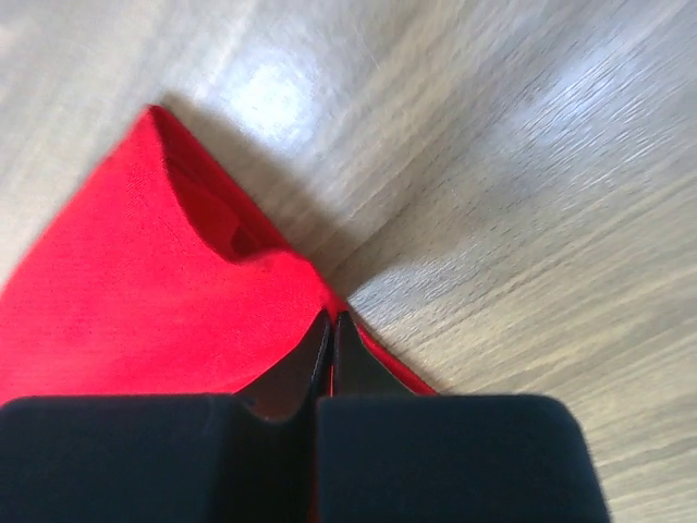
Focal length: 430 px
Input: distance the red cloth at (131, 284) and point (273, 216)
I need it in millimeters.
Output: 69
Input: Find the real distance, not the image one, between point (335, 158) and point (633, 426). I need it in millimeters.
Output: 167
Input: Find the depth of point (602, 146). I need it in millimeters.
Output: 115
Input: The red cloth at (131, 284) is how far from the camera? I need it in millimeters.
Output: 167
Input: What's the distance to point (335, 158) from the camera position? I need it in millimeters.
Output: 129
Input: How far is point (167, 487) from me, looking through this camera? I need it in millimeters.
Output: 30
